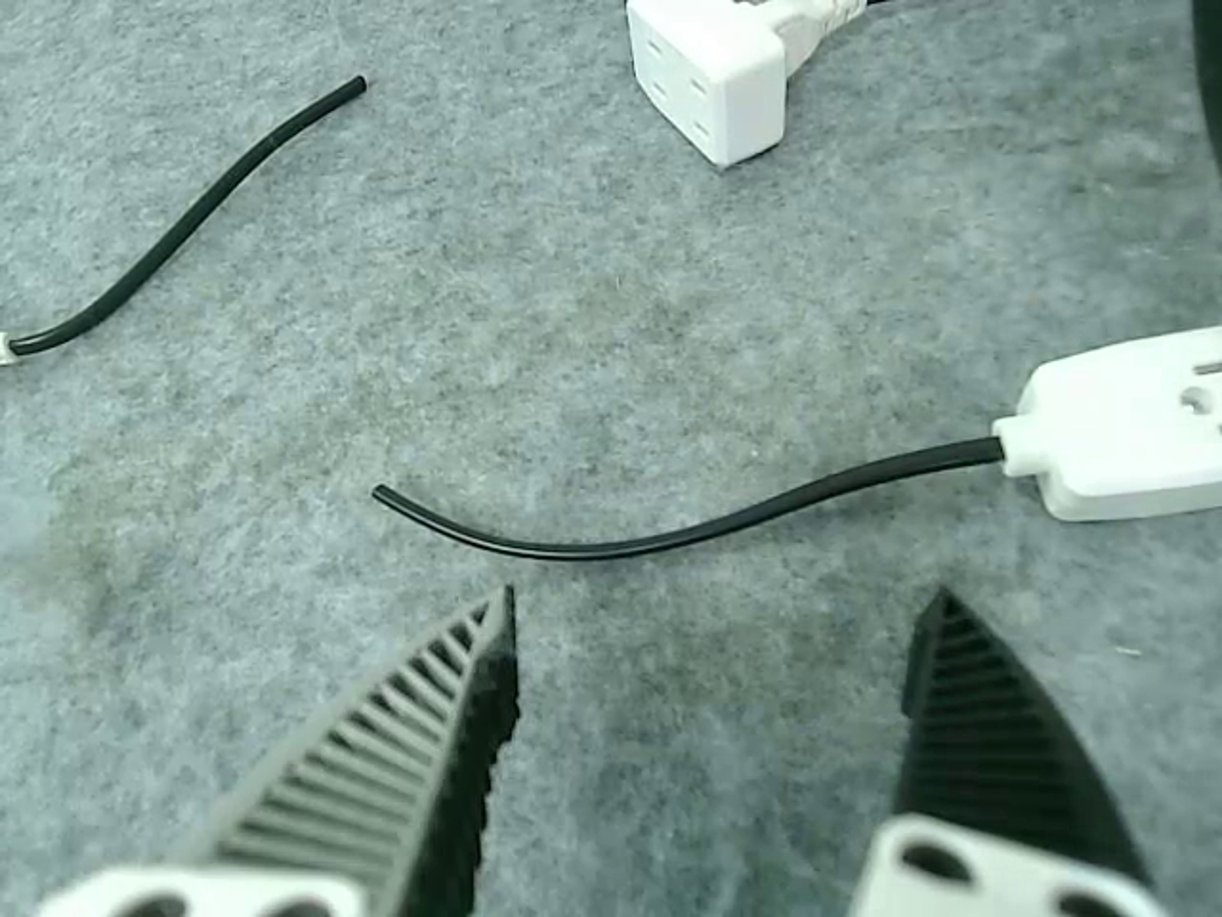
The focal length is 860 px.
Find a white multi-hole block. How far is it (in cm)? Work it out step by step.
Location: (1117, 425)
Endpoints: (1103, 349), (1127, 517)
Apparent size = sqrt((1127 - 1103)^2 + (517 - 349)^2) = 170 px
True size ≈ 3.1 cm
Depth = focal length * true size / apparent size = 860 * 3.1 / 170 = 15.7 cm
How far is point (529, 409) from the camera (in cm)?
19.8
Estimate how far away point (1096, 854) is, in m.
0.070
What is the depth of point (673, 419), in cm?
19.0
